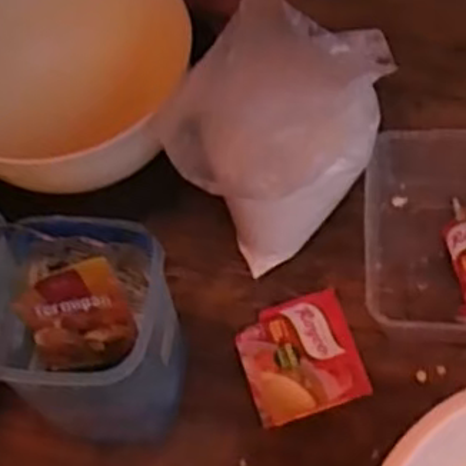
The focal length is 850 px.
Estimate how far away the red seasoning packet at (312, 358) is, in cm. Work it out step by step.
Edge pixels: (245, 377), (353, 338)
Real size ≈ 8.2 cm
Size in the image = √((353 − 245)² + (377 − 338)²) = 115 px
Depth = focal length × real size / size in the image = 850 × 8.2 / 115 = 60.6 cm
